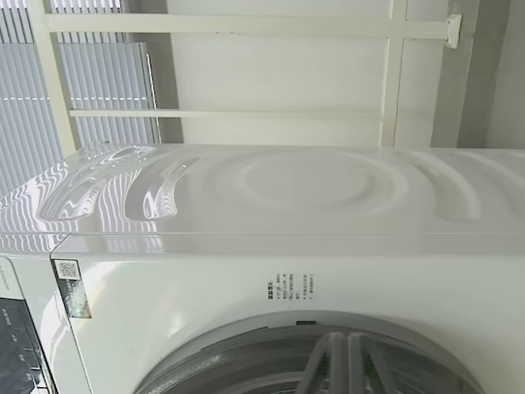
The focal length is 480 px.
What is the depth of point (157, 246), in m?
0.45
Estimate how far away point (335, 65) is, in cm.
111.3
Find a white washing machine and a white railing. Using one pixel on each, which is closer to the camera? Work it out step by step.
White washing machine: at (153, 279), depth ~ 44.0 cm
White railing: at (395, 29), depth ~ 105.4 cm
Depths: 44.0 < 105.4
Closer to the camera: white washing machine
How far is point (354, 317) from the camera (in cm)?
46.1
